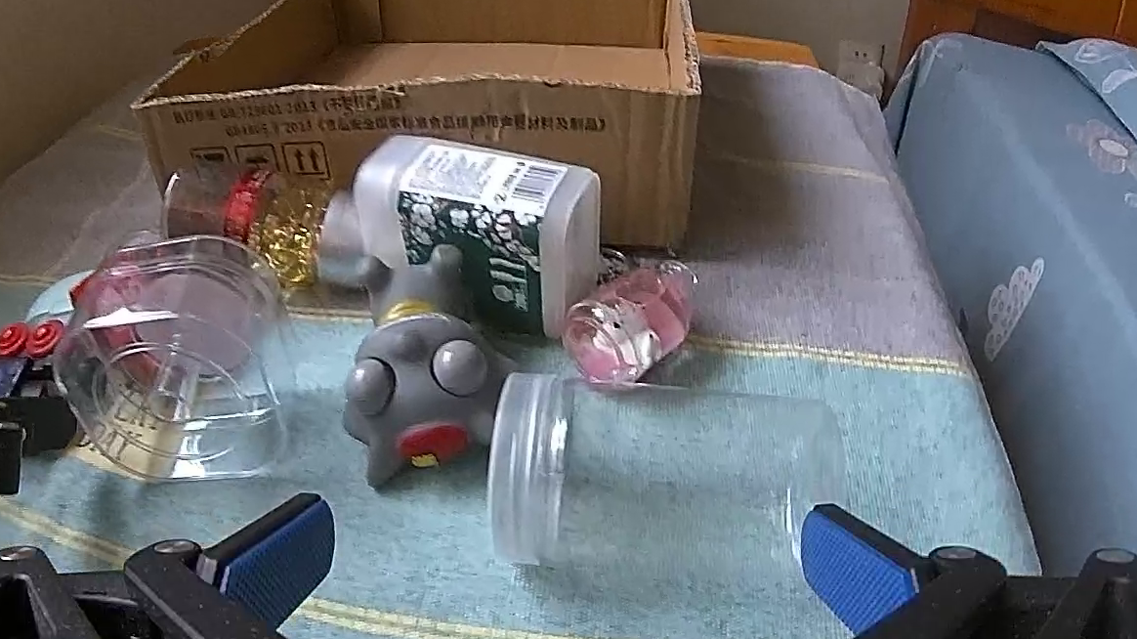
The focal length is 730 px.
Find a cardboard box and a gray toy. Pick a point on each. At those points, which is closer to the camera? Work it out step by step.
Cardboard box: at (565, 61), depth ≈ 46.1 cm
Gray toy: at (424, 383), depth ≈ 21.5 cm
Comparison: 21.5 < 46.1
Closer: gray toy
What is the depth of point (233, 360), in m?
0.211
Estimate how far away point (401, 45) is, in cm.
48.7
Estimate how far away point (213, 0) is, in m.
0.685
